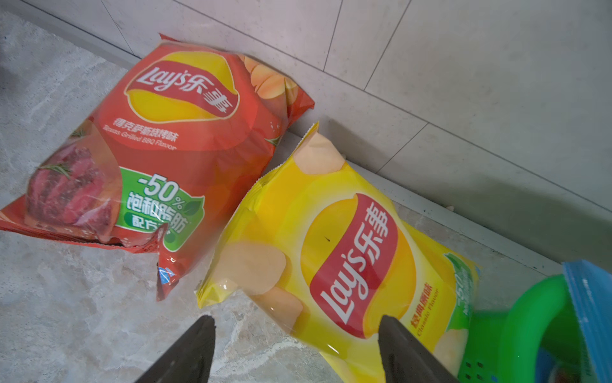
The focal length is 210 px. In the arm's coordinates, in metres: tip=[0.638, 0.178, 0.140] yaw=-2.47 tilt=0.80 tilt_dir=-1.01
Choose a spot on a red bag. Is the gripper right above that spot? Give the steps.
Red bag: at (172, 139)
Where the gripper would land: (292, 313)
Error right in the image ~ -0.081 m
Error up in the image ~ 0.098 m
Image right, in the arm's axes = (cos(yaw), sin(yaw)) = (cos(-2.47), sin(-2.47)) = (-0.783, -0.622)
Image up, in the arm's axes = (-sin(yaw), cos(yaw)) = (0.622, -0.783)
Move = error right * image right + error up * image up = -0.081 * (-0.783, -0.622) + 0.098 * (0.622, -0.783) = (0.124, -0.026) m
New position = tip + move = (0.638, 0.178) + (0.124, -0.026) = (0.762, 0.152) m
Length of the move = sqrt(0.124**2 + (-0.026)**2) = 0.127 m
Lined up (within 0.02 m)? 0.127 >= 0.02, so no
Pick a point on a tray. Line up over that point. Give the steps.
Tray: at (529, 308)
Where the gripper would land: (292, 313)
Error right in the image ~ 0.140 m
Error up in the image ~ 0.002 m
Image right, in the arm's axes = (cos(yaw), sin(yaw)) = (cos(-2.47), sin(-2.47)) = (-0.783, -0.622)
Image up, in the arm's axes = (-sin(yaw), cos(yaw)) = (0.622, -0.783)
Move = error right * image right + error up * image up = 0.140 * (-0.783, -0.622) + 0.002 * (0.622, -0.783) = (-0.108, -0.089) m
New position = tip + move = (0.638, 0.178) + (-0.108, -0.089) = (0.530, 0.089) m
Length of the move = sqrt((-0.108)**2 + (-0.089)**2) = 0.140 m
Lined up to begin with (within 0.02 m)? 0.140 >= 0.02, so no
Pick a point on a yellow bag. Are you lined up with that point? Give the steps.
Yellow bag: at (330, 252)
Where the gripper would land: (292, 313)
Error right in the image ~ 0.023 m
Error up in the image ~ 0.033 m
Image right, in the arm's axes = (cos(yaw), sin(yaw)) = (cos(-2.47), sin(-2.47)) = (-0.783, -0.622)
Image up, in the arm's axes = (-sin(yaw), cos(yaw)) = (0.622, -0.783)
Move = error right * image right + error up * image up = 0.023 * (-0.783, -0.622) + 0.033 * (0.622, -0.783) = (0.003, -0.040) m
New position = tip + move = (0.638, 0.178) + (0.003, -0.040) = (0.641, 0.138) m
Length of the move = sqrt(0.003**2 + (-0.040)**2) = 0.040 m
Lined up (within 0.02 m)? 0.040 >= 0.02, so no
